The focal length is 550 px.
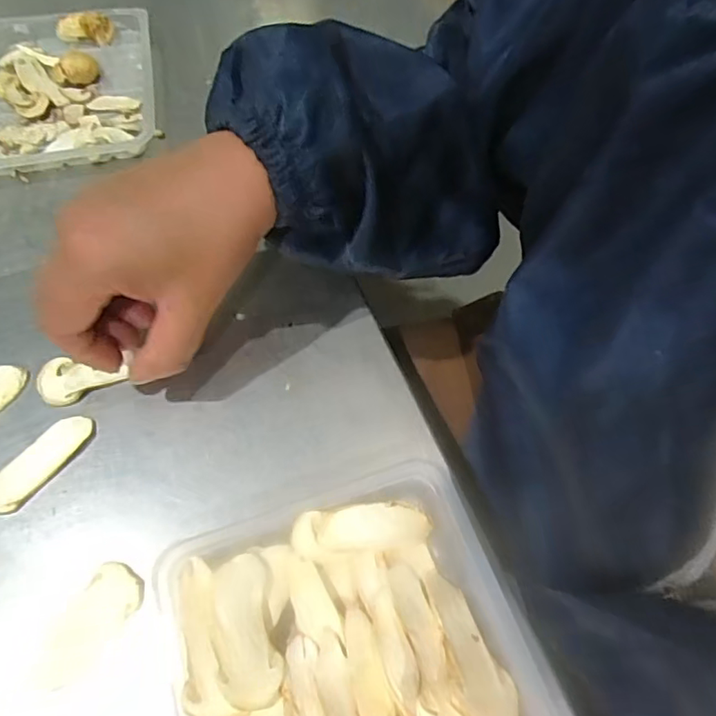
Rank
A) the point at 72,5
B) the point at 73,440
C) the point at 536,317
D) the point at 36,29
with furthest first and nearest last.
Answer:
1. the point at 72,5
2. the point at 36,29
3. the point at 73,440
4. the point at 536,317

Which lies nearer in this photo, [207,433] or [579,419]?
[579,419]

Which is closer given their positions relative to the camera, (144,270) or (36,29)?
(144,270)

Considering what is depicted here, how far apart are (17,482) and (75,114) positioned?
285 mm

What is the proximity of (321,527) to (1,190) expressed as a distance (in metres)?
0.343

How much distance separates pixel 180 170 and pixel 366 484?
172 mm

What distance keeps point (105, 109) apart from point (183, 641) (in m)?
0.389

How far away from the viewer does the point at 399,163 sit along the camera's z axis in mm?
295

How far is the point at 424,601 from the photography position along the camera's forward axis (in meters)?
0.249

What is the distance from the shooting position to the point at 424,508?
0.914ft

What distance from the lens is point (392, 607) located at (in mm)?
248

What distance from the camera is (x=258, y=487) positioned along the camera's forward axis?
0.959 feet

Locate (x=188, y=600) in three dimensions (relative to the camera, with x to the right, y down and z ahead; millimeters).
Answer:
(-75, 107, 243)

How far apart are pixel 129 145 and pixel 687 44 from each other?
362mm

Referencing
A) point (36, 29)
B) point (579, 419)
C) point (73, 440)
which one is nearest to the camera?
point (579, 419)

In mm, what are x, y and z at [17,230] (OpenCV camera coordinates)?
(-233, -87, 381)

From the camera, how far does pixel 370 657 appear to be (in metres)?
0.237

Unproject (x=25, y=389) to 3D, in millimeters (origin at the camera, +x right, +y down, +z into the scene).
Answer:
(-189, 18, 315)

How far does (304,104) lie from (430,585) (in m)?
0.228

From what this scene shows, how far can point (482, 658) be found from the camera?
23.6cm

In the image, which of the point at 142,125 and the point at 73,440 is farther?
the point at 142,125

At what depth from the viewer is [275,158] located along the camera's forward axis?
25.4 centimetres

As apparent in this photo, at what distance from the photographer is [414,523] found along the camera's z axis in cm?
27.1
